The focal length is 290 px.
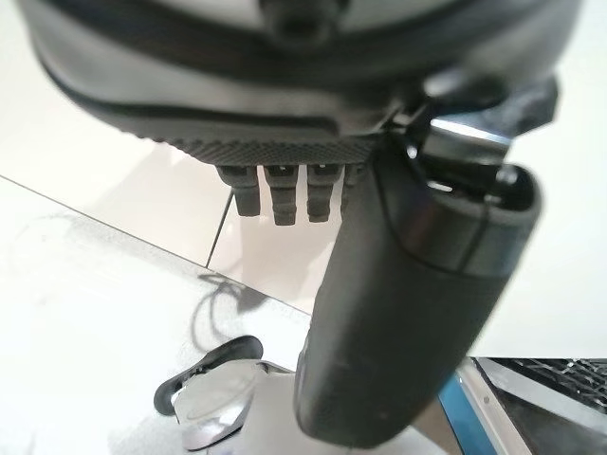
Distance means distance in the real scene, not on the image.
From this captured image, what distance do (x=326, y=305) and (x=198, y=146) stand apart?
49 millimetres

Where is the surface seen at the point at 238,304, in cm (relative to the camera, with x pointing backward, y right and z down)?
(-62.1, -17.2, 14.0)

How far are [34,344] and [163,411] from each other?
0.264 m

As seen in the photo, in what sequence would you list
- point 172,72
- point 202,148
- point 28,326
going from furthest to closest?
point 28,326 > point 202,148 > point 172,72

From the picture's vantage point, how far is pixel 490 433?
413 millimetres

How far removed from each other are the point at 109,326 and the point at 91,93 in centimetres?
63.0

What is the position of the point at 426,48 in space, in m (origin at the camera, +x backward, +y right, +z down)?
(-0.046, 0.017, -0.030)

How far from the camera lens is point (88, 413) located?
510mm

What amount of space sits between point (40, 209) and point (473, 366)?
83.5 cm

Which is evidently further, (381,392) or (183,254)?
(183,254)

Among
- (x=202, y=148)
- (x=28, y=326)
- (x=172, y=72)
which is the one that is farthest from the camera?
(x=28, y=326)

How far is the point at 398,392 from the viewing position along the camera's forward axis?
61 mm

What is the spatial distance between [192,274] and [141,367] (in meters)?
0.190

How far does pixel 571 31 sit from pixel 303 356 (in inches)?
4.41

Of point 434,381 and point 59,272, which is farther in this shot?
point 59,272

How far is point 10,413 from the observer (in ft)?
1.571

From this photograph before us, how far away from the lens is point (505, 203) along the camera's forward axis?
0.171ft

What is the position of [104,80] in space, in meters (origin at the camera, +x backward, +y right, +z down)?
(-0.051, -0.038, -0.028)

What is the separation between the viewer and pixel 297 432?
19.6 cm

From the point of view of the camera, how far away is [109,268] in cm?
55.7

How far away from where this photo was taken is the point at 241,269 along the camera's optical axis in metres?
0.481

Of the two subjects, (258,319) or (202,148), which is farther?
(258,319)

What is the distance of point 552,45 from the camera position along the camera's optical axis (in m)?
0.062
